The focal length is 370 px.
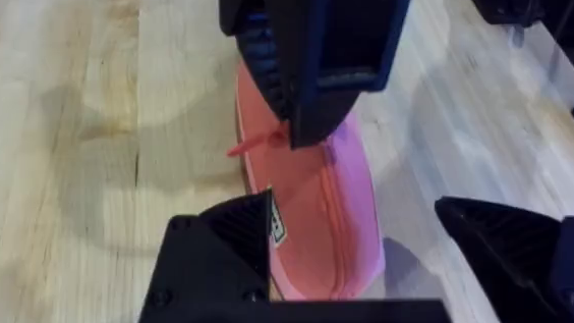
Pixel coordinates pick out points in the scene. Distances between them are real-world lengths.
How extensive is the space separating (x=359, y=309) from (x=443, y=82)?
32.4cm

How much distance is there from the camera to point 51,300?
241mm

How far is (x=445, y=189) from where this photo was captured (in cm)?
31.2

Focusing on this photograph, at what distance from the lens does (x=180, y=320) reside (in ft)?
0.378

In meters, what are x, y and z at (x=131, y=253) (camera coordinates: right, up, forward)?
(-0.111, -0.066, 0.261)

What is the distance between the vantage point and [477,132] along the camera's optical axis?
0.345 meters

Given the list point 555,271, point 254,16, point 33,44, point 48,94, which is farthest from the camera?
point 33,44

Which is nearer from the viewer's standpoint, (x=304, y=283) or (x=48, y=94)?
(x=304, y=283)

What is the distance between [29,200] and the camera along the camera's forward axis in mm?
273

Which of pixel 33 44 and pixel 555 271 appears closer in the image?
pixel 555 271

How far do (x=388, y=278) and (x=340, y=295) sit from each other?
5.8 cm

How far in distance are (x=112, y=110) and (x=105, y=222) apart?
0.105m

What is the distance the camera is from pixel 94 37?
0.363 meters

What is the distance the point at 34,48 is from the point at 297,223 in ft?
1.031

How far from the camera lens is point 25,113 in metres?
0.312

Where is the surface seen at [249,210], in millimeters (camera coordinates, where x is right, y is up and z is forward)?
(-17, -23, 172)

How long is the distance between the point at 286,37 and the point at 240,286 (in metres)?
0.086

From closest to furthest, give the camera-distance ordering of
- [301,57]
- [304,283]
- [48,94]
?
[301,57] < [304,283] < [48,94]

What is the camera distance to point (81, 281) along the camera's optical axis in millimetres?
248

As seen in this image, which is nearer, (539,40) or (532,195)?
(532,195)

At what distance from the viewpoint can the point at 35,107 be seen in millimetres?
316

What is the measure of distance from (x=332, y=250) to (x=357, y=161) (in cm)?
5.5

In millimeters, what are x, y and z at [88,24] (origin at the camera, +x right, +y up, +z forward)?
(-200, 137, 371)
